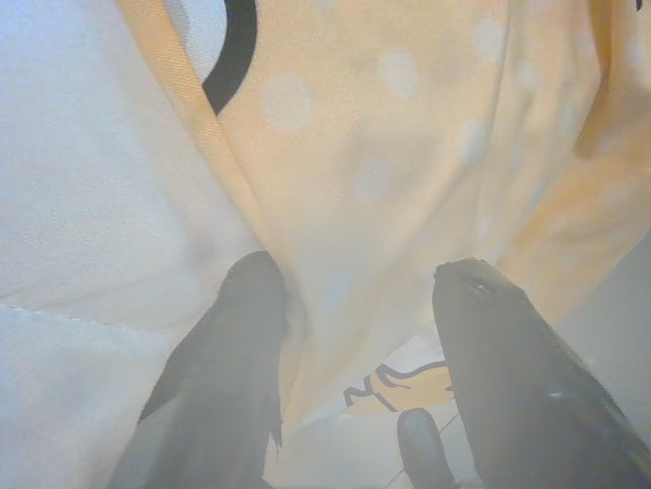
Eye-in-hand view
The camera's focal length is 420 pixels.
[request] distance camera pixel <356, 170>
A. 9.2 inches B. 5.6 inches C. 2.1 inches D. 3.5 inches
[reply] D.
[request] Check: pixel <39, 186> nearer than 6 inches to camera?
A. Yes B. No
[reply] A.
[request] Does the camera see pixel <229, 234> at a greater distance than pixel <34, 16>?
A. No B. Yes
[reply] B.
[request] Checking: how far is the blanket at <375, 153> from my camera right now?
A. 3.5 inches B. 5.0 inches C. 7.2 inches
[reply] A.
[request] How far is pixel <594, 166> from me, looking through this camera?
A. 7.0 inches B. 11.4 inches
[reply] A.
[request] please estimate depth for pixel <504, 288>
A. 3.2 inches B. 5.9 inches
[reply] A.
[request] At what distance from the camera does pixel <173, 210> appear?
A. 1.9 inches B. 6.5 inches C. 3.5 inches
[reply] C.
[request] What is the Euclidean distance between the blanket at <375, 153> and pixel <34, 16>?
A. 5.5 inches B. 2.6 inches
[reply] B.
